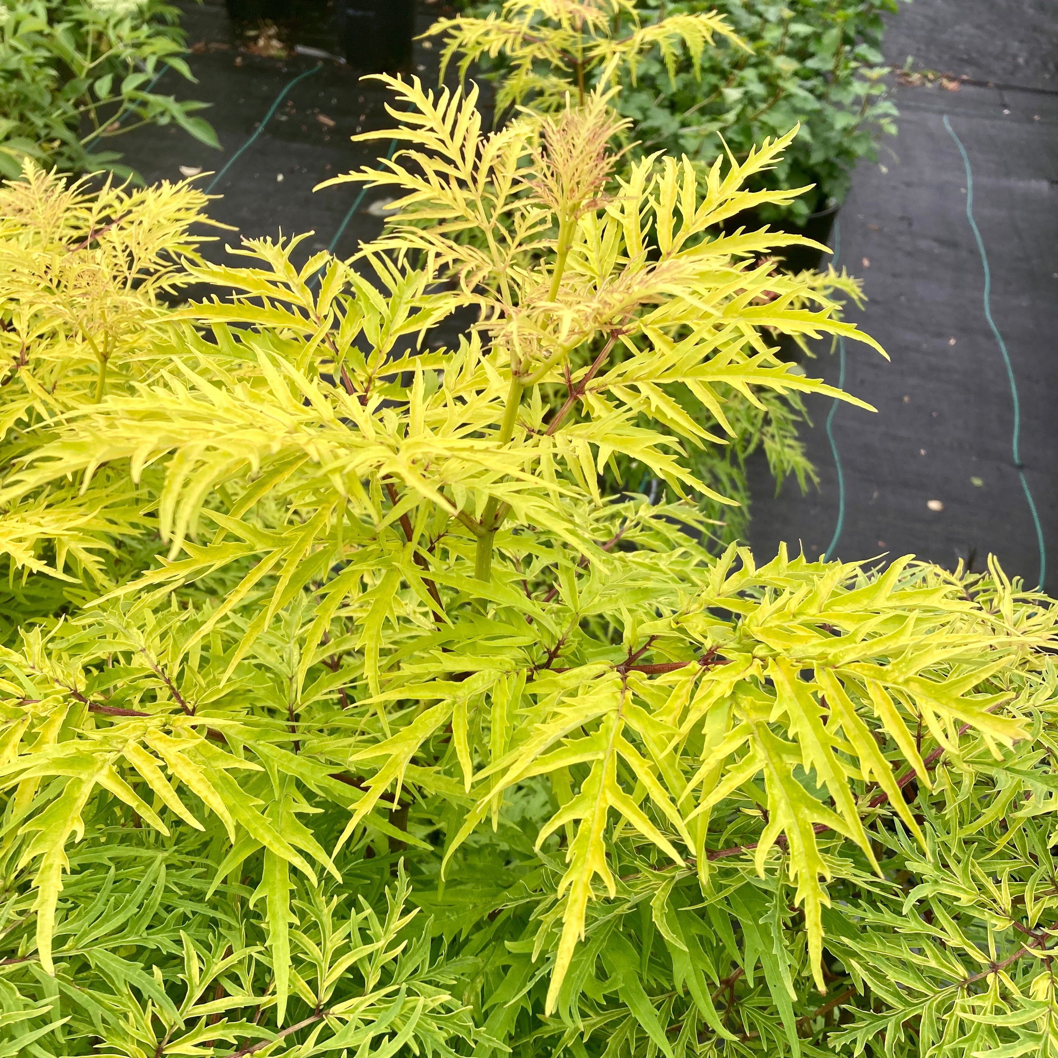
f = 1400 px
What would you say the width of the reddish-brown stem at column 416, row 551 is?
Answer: Roughly 0.2 in
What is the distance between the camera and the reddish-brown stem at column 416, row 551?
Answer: Roughly 38.8 in
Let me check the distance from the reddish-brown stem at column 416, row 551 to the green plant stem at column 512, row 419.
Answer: Roughly 4.7 in
